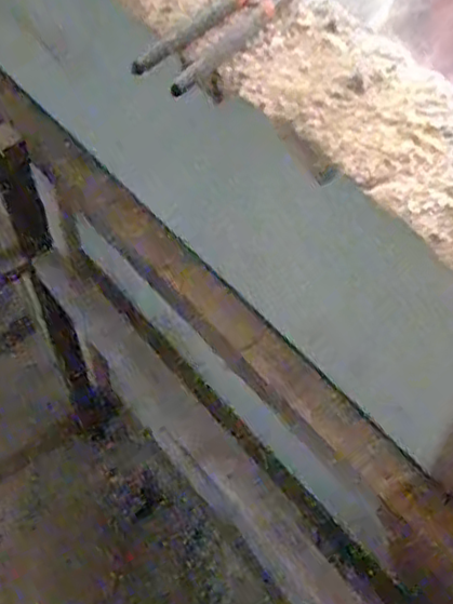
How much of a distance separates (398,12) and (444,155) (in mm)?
1302

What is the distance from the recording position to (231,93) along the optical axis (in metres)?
0.560

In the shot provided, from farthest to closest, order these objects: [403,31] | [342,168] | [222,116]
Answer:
[403,31] > [222,116] > [342,168]

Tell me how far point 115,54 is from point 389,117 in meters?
0.261

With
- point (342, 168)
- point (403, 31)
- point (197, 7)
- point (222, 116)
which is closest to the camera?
point (342, 168)

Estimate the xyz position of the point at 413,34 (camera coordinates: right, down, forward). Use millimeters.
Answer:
(420, -602, 1693)

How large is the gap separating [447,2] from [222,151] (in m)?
1.291

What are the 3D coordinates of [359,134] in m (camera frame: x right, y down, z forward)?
(0.094, -0.119, 0.525)

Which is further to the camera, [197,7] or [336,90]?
[197,7]

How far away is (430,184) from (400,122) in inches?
2.49

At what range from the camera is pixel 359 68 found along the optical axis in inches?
22.07

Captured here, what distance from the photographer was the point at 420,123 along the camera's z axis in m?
0.524

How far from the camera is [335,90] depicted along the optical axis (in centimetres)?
55.2

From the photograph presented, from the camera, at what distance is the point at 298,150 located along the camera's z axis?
1.731ft

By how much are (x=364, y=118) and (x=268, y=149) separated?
0.236 ft

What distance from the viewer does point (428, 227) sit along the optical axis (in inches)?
18.55

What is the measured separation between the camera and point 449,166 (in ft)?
1.633

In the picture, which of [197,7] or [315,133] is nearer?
[315,133]

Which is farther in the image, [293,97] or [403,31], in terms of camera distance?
[403,31]

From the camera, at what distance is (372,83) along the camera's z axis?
553 mm

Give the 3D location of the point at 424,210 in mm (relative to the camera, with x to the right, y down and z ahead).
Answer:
(128, -59, 478)

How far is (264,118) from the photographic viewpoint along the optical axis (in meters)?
0.540

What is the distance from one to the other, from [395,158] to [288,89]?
0.350 feet
